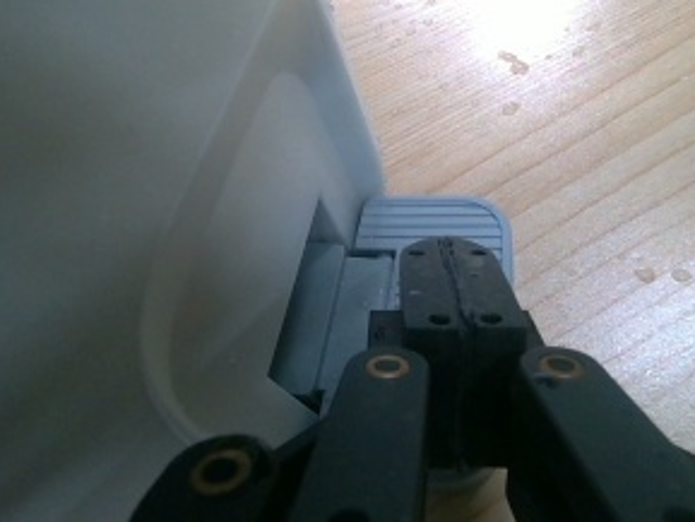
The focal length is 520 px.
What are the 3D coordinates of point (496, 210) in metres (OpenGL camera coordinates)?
(0.037, 0.012, -0.126)

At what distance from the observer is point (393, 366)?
0.07 m

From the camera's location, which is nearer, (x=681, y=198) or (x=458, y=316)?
(x=458, y=316)

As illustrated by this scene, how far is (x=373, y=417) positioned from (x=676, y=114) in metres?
0.13

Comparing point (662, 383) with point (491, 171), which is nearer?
point (662, 383)

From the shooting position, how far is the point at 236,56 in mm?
69

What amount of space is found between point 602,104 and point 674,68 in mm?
24

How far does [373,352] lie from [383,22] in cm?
16.1

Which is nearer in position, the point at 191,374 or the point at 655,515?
the point at 655,515

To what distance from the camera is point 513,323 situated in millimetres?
75

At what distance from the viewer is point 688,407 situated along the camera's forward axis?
0.327 feet

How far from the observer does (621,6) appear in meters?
0.16

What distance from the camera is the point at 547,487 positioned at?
6.1cm

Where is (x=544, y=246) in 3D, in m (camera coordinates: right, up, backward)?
(0.050, 0.004, -0.128)

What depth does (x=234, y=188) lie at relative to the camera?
8.1cm

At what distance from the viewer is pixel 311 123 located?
10.8 centimetres

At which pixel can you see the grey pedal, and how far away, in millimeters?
(434, 222), 118 millimeters

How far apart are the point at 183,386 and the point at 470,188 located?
3.96 inches
